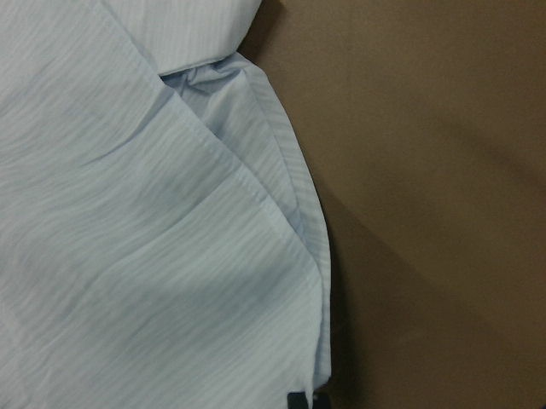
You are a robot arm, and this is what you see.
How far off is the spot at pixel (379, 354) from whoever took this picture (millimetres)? 178 mm
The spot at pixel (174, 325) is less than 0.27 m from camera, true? Yes
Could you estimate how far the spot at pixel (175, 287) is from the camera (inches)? 7.6 in
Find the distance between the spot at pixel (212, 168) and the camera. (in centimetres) 19.7 cm
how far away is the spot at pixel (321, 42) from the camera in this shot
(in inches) 7.4 in
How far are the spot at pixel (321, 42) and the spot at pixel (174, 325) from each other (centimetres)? 15.5 cm
